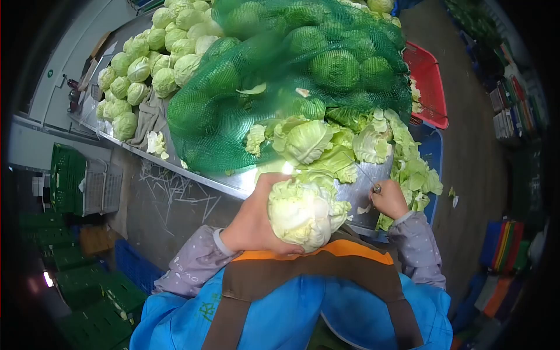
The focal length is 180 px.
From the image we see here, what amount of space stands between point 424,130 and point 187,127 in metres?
1.117

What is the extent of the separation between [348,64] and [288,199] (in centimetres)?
38.5

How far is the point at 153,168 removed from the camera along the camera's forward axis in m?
1.468

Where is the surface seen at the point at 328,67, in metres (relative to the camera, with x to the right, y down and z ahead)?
(0.124, -0.274, 0.408)

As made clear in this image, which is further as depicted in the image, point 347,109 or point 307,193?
point 347,109

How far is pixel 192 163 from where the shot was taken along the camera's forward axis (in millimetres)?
483

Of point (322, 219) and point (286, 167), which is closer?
point (322, 219)

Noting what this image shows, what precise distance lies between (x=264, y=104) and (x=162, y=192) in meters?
1.467

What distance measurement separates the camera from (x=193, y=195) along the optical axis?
55.05 inches

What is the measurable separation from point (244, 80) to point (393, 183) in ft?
1.605

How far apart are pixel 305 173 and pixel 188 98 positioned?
37.9 centimetres

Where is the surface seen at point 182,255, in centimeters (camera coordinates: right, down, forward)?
(-15.1, 12.9, 22.2)

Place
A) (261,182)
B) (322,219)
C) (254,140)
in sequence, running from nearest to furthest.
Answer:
(322,219)
(261,182)
(254,140)

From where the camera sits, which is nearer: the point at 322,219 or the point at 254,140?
the point at 322,219

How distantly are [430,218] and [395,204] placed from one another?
624 mm

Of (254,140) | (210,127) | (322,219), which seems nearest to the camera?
(322,219)

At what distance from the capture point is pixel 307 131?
0.427 m

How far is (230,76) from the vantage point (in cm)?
45.8

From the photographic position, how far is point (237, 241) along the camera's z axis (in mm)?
236

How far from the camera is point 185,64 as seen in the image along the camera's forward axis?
453mm

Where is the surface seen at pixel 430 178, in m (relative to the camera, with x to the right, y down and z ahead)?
(0.738, 0.038, 0.660)

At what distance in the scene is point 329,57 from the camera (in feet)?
1.287

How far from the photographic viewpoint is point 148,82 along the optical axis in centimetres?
57.7
